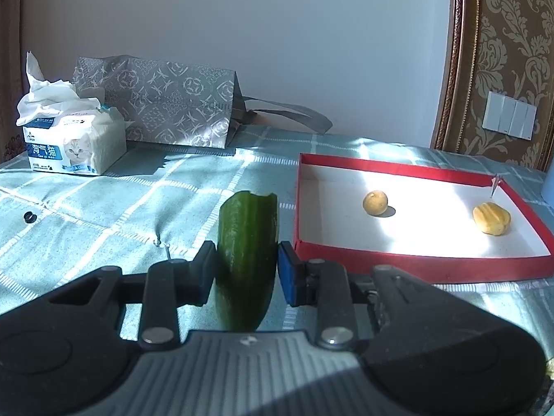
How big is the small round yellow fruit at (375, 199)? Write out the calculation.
Actual span ≈ 2.7 cm
Edge pixels: (375, 190), (375, 216)
Apparent span = 216 − 190 = 26 px
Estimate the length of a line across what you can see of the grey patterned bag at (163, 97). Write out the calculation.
Actual span ≈ 12.3 cm
Edge pixels: (157, 143), (168, 61)
Apparent span = √((168 − 157)² + (143 − 61)²) = 83 px
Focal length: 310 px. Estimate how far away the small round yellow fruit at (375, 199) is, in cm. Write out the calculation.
Depth = focal length × actual span ÷ apparent span = 310 × 2.7 ÷ 26 = 32.2 cm
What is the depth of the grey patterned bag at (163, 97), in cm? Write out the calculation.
Depth = focal length × actual span ÷ apparent span = 310 × 12.3 ÷ 83 = 45.9 cm
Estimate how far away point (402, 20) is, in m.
0.58
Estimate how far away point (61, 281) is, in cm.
20.4
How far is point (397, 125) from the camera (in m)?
0.68
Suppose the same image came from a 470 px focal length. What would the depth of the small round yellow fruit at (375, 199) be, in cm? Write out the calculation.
Depth = focal length × actual span ÷ apparent span = 470 × 2.7 ÷ 26 = 48.8 cm
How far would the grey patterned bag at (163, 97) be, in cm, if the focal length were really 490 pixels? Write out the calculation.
Depth = focal length × actual span ÷ apparent span = 490 × 12.3 ÷ 83 = 72.6 cm
